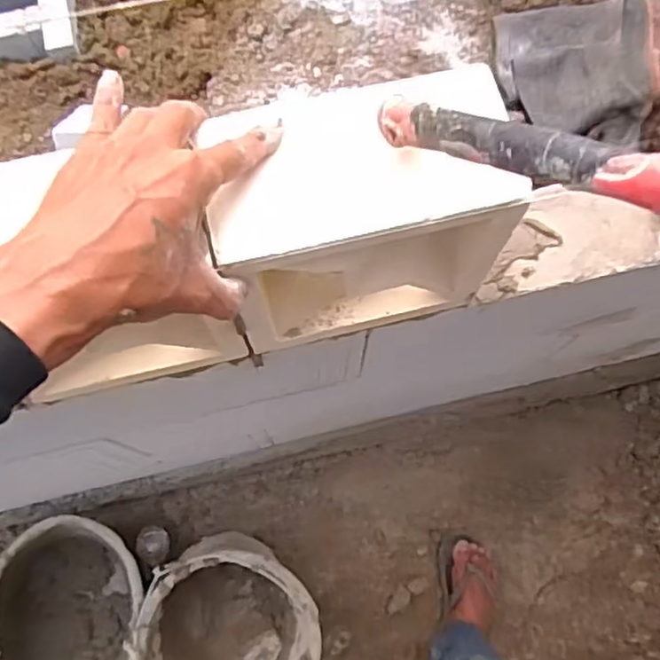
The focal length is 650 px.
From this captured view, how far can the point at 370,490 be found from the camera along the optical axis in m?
1.248

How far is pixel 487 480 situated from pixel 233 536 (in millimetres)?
506

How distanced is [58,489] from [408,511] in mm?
648

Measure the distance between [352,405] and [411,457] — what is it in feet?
0.725

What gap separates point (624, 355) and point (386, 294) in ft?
2.308

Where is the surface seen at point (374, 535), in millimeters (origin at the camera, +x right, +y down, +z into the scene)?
(86, 394, 1241)

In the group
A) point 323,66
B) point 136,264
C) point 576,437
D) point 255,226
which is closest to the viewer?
point 136,264

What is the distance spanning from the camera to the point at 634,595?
1330 millimetres

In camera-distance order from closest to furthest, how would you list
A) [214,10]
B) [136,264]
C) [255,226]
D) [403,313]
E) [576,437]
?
1. [136,264]
2. [255,226]
3. [403,313]
4. [576,437]
5. [214,10]

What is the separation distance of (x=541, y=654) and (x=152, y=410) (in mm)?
916

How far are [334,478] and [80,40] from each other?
3.947 ft

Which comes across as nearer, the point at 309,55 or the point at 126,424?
the point at 126,424

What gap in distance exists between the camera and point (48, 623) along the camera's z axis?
1099 millimetres

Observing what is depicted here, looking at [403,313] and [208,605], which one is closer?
[403,313]

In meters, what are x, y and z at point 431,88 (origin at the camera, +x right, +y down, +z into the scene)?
(0.065, -0.155, 0.416)

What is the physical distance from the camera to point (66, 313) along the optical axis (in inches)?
11.89

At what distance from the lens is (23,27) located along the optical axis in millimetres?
1552

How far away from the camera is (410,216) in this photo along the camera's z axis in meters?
0.395

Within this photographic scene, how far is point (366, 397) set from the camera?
1.099 m

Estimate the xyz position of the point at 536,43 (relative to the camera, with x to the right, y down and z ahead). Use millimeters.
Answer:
(436, -604, 1368)

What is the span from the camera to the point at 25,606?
108.8cm

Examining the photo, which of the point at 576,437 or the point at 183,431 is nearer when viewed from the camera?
the point at 183,431

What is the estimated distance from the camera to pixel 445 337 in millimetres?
1068
